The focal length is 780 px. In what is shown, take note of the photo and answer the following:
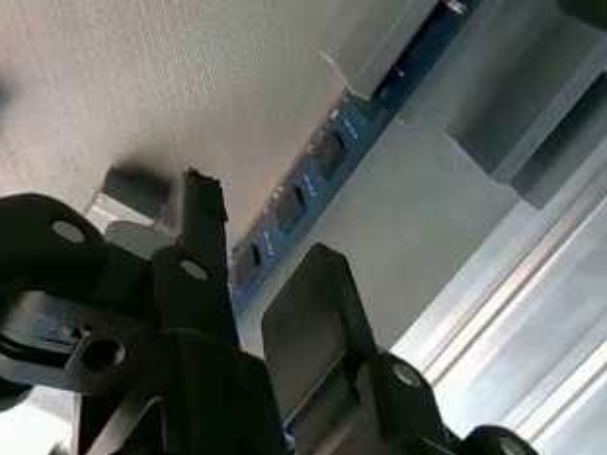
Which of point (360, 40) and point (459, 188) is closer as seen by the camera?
point (360, 40)

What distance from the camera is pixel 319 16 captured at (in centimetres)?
17.5

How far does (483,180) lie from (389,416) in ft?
0.317

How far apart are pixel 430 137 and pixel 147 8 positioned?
0.072 metres

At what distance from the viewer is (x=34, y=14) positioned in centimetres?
16.6

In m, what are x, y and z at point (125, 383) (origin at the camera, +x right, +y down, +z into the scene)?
(-0.026, 0.022, 0.108)

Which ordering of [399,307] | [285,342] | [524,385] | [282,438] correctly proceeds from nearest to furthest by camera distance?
[282,438] → [285,342] → [399,307] → [524,385]

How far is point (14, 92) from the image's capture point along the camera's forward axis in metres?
0.172

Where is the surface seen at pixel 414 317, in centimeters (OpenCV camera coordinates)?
(2.9, 2.4, 21.1)

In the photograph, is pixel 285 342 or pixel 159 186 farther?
pixel 159 186

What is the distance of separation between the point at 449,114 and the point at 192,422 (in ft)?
0.408

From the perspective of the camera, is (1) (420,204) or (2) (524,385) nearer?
(1) (420,204)

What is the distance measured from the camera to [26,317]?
102mm

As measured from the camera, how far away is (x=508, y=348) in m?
0.225

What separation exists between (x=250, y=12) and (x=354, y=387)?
0.089 metres

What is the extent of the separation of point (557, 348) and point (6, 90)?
162 millimetres

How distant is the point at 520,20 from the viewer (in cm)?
18.1

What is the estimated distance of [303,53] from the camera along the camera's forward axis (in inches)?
7.01

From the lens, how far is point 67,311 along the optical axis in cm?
10.3

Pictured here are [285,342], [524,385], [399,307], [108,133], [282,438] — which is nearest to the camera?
[282,438]

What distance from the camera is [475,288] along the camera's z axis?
0.215 metres

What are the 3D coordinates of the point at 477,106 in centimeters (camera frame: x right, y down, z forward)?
(3.9, -2.7, 18.7)
